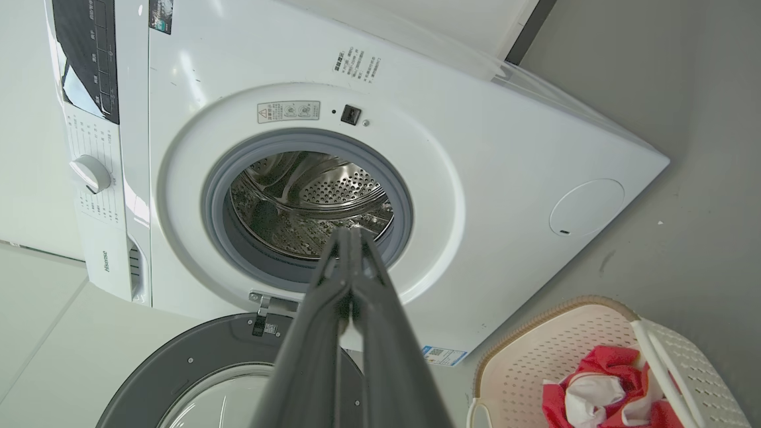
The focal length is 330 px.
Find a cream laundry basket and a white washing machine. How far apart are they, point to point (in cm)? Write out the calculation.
Cream laundry basket: pixel (538, 356), depth ≈ 51.8 cm
White washing machine: pixel (282, 117), depth ≈ 42.9 cm
Gap across the image ≈ 52.8 cm
Depth gap = 51.8 − 42.9 = 8.9 cm
Straight-line distance = √(gap across the image² + depth gap²) = √(52.8² + 8.9²) = 53.5 cm
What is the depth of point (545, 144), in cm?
43.1
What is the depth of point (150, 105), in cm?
40.6
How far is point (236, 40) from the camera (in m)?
0.36
